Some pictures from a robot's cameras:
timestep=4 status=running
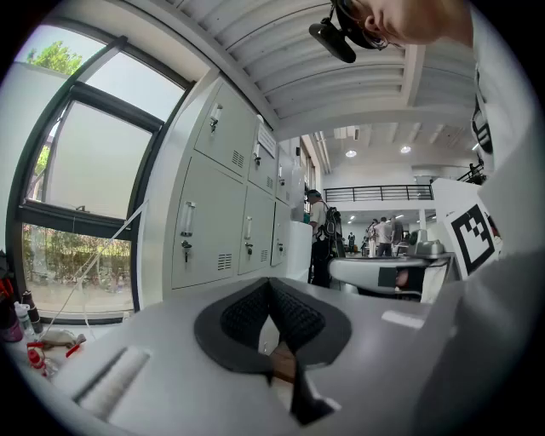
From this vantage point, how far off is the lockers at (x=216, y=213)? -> 45.0 cm or so.
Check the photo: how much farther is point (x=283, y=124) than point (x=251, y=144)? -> 106.9 cm more distance.
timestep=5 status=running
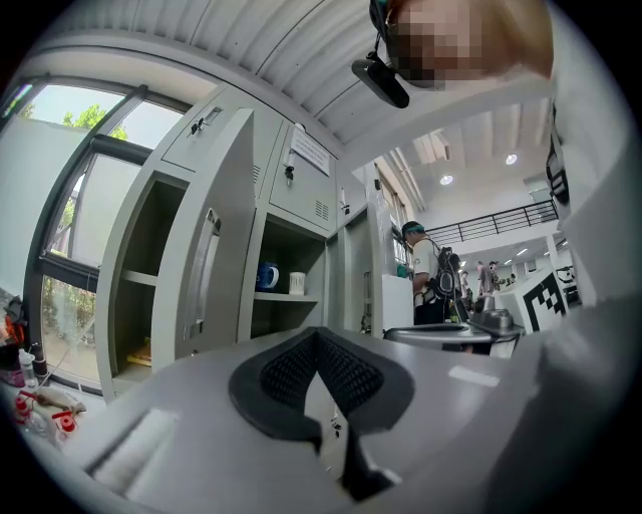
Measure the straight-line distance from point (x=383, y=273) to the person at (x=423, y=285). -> roughly 57.1 cm
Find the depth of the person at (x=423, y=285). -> About 114.6 cm.
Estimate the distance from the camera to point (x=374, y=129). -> I'd estimate 130.8 cm.
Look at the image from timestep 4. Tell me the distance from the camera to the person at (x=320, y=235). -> 163.0 cm or so.
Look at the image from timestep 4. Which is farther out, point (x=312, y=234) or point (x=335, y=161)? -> Point (x=335, y=161), it's more distant.
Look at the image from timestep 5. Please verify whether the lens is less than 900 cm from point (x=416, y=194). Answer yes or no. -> Yes.
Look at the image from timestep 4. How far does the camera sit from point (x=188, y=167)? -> Point (x=188, y=167) sits about 34.9 cm away.
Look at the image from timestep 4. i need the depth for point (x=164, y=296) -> Close to 26.6 cm.
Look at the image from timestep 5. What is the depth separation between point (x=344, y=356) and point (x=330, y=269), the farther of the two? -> I'd say 45.0 cm.
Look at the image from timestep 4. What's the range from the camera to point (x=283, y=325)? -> The camera is 8.1 cm from point (x=283, y=325).
